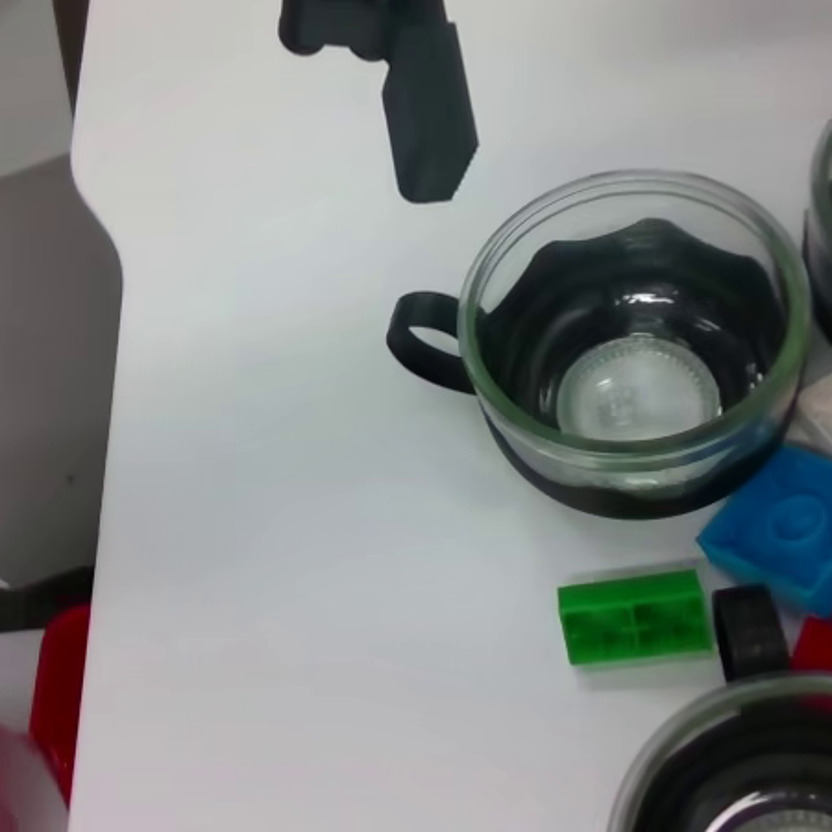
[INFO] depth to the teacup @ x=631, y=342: 30cm
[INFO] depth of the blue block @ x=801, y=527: 26cm
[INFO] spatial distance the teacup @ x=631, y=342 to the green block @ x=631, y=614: 8cm
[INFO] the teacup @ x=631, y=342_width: 8cm
